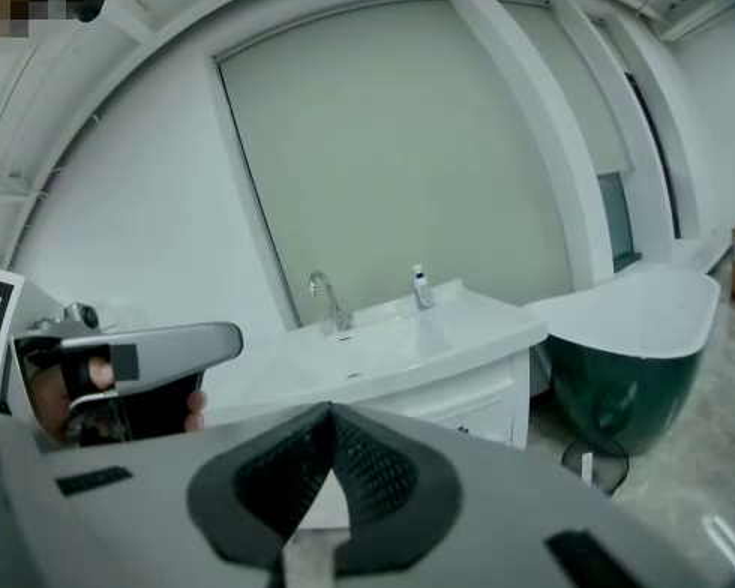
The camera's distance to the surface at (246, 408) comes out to forty-six centimetres.
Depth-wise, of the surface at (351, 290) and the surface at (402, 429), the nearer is the surface at (402, 429).
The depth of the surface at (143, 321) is ninety-two centimetres.
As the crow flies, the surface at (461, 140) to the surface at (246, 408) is one hundred thirty-eight centimetres.
